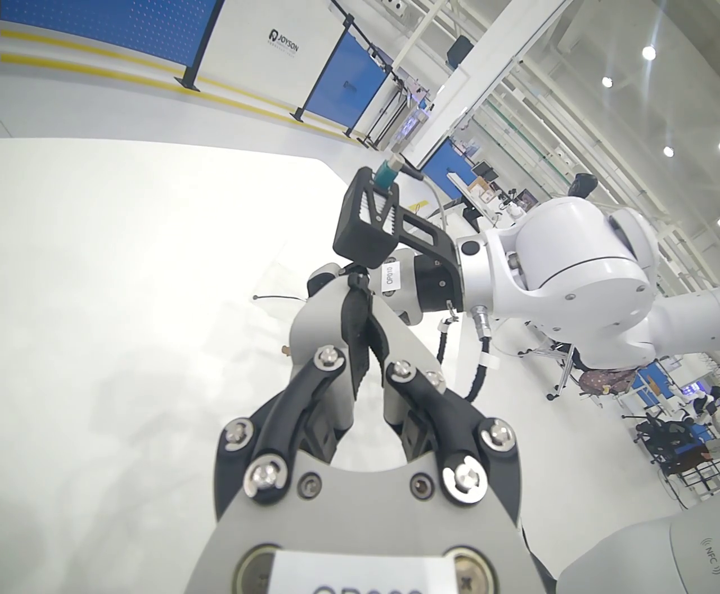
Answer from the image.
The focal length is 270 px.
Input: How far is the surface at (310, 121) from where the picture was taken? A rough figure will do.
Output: That's 11 ft.
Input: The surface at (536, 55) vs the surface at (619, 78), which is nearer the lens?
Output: I'd say the surface at (619, 78).
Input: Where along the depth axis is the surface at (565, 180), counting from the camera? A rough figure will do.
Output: Roughly 16 ft from the viewpoint.
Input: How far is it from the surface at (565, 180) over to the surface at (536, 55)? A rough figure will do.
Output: That's roughly 7 ft.
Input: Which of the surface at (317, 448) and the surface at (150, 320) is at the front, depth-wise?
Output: It looks like the surface at (317, 448) is nearer.
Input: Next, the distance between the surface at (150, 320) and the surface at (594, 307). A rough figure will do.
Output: 1 ft
